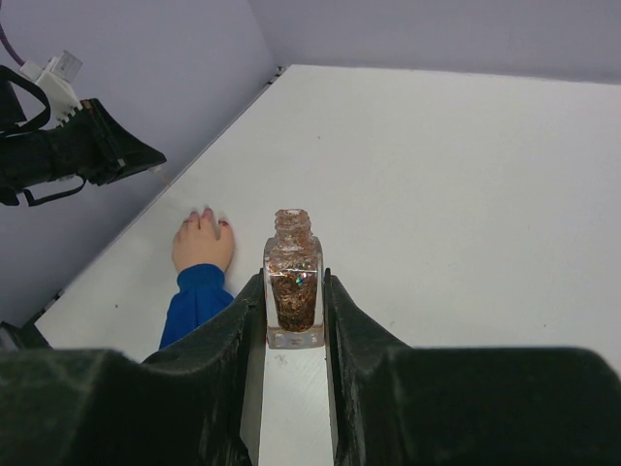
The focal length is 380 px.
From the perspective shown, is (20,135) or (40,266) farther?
(40,266)

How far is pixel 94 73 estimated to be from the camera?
1.987 ft

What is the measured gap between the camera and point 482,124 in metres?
0.543

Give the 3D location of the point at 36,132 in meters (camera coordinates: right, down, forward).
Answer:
(-0.309, -0.115, 0.421)

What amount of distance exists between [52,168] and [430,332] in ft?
1.491

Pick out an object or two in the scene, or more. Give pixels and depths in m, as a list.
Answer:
- small bottle (293, 302): 0.122 m

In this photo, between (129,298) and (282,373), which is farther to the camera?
(129,298)

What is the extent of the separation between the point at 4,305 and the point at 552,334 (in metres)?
0.763

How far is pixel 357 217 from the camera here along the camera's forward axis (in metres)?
0.511

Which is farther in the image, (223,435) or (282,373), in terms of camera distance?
(282,373)

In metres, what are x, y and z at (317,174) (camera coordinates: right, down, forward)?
(0.007, -0.094, 0.590)

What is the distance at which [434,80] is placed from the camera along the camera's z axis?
25.38 inches

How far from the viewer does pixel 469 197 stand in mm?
473

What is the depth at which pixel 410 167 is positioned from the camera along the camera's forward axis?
0.536m

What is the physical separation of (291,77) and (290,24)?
100mm

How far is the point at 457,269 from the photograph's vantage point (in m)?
0.419

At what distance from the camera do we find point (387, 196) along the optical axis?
1.694 ft

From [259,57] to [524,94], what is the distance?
54.9 cm
